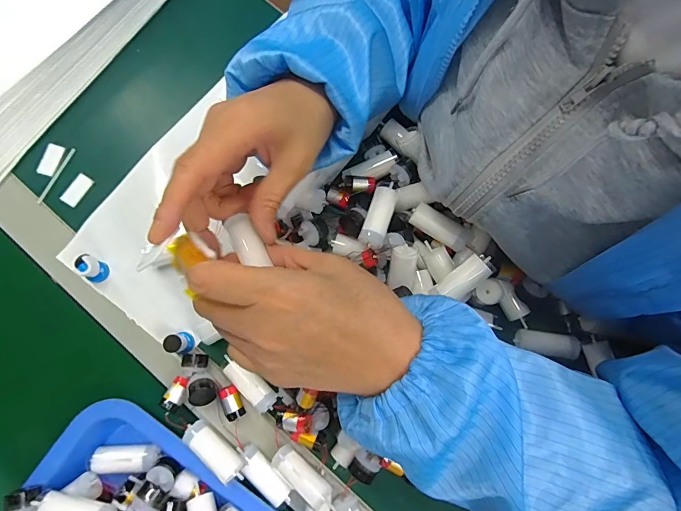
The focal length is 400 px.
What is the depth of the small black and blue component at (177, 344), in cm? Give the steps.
Edges: (162, 343), (196, 343)
Real size: about 2.8 cm
Apparent size = 196 - 162 = 34 px
Distance from the camera = focal length * real size / apparent size = 400 * 2.8 / 34 = 32.9 cm
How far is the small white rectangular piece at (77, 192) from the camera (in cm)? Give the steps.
Edges: (88, 176), (66, 204)
Real size: about 3.3 cm
Apparent size = sqrt((88 - 66)^2 + (204 - 176)^2) = 36 px
Distance from the camera = focal length * real size / apparent size = 400 * 3.3 / 36 = 36.7 cm
